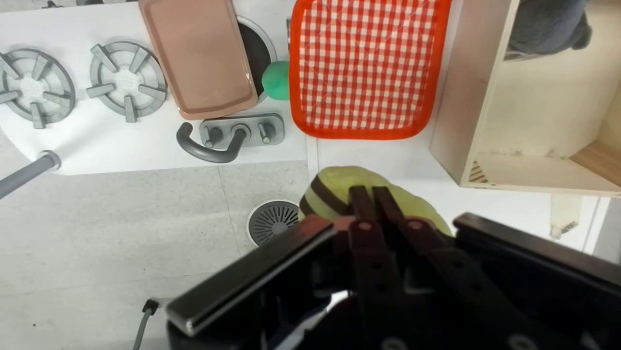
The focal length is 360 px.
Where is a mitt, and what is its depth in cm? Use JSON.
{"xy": [369, 67], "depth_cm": 25.6}
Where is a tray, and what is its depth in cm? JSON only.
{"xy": [199, 62], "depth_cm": 61.7}
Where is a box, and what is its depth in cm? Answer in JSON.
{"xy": [464, 97], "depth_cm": 23.2}
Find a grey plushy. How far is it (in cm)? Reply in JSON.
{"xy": [548, 26], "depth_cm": 19.8}
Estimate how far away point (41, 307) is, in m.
1.50
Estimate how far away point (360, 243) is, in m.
0.11
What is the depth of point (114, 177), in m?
1.24
